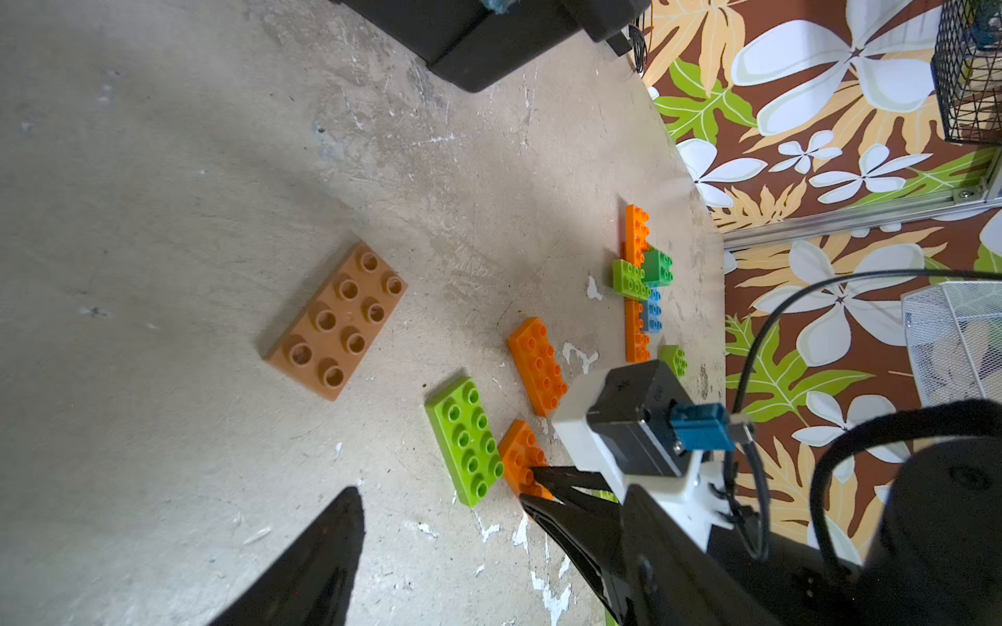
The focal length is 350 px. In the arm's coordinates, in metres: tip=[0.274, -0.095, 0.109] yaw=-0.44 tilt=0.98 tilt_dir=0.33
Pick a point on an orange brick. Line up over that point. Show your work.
Orange brick: at (530, 346)
Going straight down, the gripper lands at: (341, 448)
Gap right in the image ~ 0.124 m
Gap up in the image ~ 0.047 m
Image right, in the arm's axes = (cos(yaw), sin(yaw)) = (cos(-0.44), sin(-0.44)) = (0.905, -0.426)
Image up, in the arm's axes = (-sin(yaw), cos(yaw)) = (0.426, 0.905)
Move = gap right * image right + gap up * image up = 0.124 * (0.905, -0.426) + 0.047 * (0.426, 0.905) = (0.132, -0.010) m
New position = tip + move = (0.274, -0.095) + (0.132, -0.010) = (0.406, -0.105) m
Distance to move = sqrt(0.132**2 + (-0.010)**2) = 0.132 m
Lined up already (within 0.02 m)? 0.132 >= 0.02, so no
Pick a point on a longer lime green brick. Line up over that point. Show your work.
Longer lime green brick: at (457, 416)
Going straight down, the gripper lands at: (341, 448)
Gap right in the image ~ 0.057 m
Gap up in the image ~ 0.009 m
Image right, in the arm's axes = (cos(yaw), sin(yaw)) = (cos(-0.44), sin(-0.44)) = (0.905, -0.426)
Image up, in the arm's axes = (-sin(yaw), cos(yaw)) = (0.426, 0.905)
Move = gap right * image right + gap up * image up = 0.057 * (0.905, -0.426) + 0.009 * (0.426, 0.905) = (0.055, -0.016) m
New position = tip + move = (0.274, -0.095) + (0.055, -0.016) = (0.329, -0.111) m
Distance to move = sqrt(0.055**2 + (-0.016)**2) = 0.057 m
Lined up already (within 0.02 m)? 0.057 >= 0.02, so no
